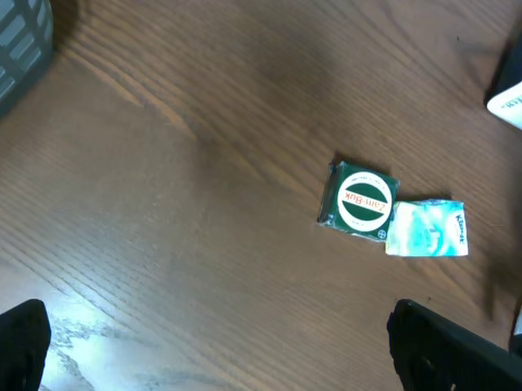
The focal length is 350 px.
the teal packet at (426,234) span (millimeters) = 76
